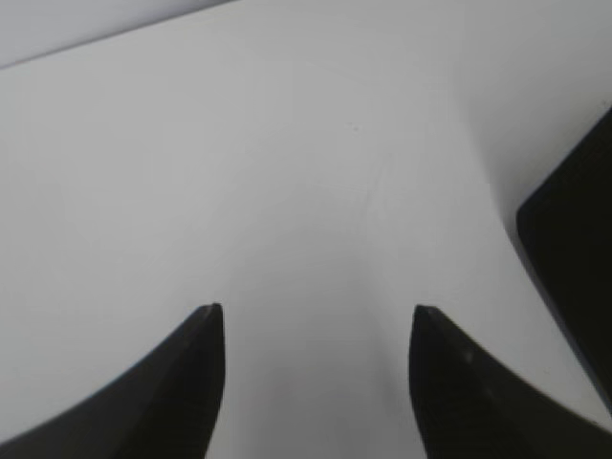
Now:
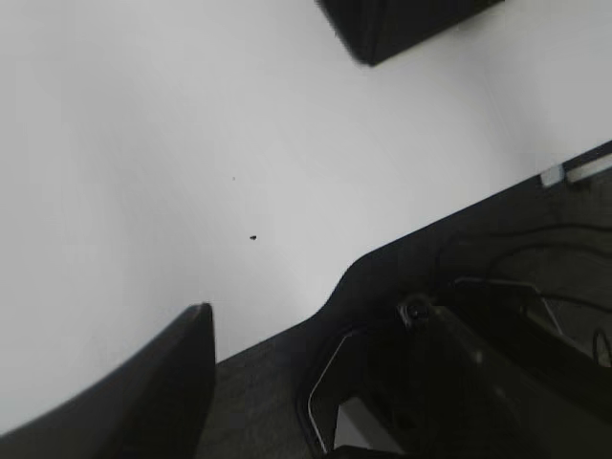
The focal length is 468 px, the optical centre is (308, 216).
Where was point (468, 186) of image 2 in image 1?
out of view
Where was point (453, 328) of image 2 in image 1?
on the gripper
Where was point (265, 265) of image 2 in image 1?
out of view
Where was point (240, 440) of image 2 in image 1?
out of view
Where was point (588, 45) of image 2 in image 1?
out of view
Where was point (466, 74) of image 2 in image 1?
out of view
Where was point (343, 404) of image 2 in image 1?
out of view
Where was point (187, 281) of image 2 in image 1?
out of view
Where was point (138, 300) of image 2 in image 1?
out of view
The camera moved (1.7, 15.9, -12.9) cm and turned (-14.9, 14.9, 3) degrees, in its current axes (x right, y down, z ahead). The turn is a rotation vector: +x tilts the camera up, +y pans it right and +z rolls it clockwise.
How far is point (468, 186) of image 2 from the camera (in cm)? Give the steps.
In image 1: out of view, so can't triangulate
Estimated depth ≈ 38.6 cm
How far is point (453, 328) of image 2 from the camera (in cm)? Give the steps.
In image 1: it moves with the camera, so can't triangulate
Estimated depth ≈ 10.3 cm
